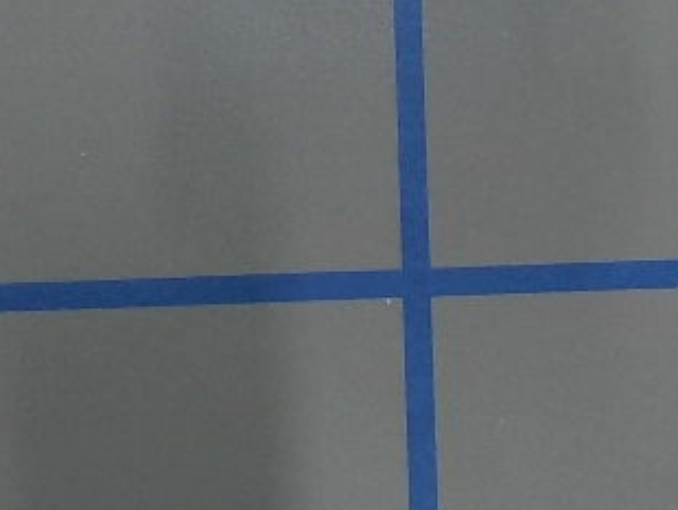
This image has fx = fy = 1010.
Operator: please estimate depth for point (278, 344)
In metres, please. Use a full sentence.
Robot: The estimated depth of point (278, 344) from the camera is 0.350 m.
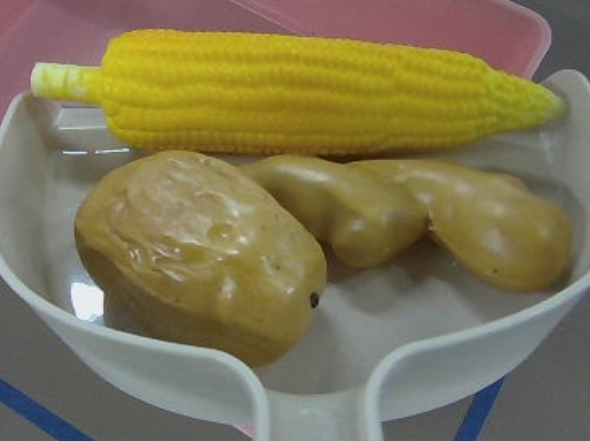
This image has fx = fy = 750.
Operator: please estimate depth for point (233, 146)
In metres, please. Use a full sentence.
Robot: The estimated depth of point (233, 146) from the camera is 0.263 m.
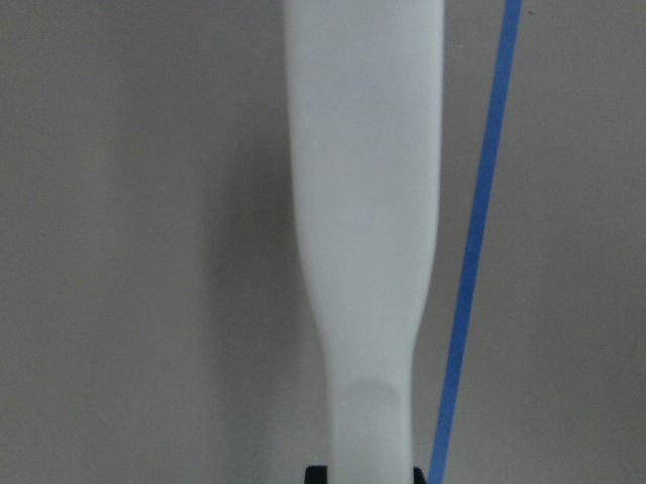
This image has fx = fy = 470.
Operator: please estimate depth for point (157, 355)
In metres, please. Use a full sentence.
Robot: The estimated depth of point (157, 355) from the camera is 0.293 m.
